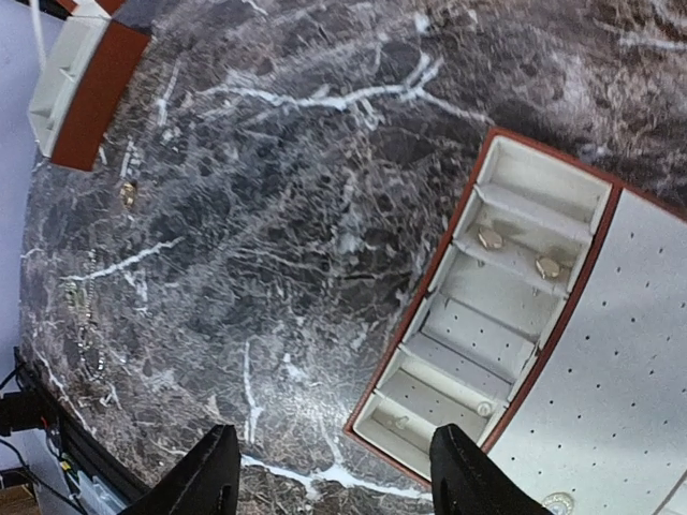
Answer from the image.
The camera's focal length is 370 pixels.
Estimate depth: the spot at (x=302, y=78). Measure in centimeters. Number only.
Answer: 21.8
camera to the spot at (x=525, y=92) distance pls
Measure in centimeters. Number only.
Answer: 15.3
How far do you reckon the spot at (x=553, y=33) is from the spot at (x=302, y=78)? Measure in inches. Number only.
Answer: 6.1
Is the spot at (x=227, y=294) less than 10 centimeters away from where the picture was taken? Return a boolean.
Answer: false
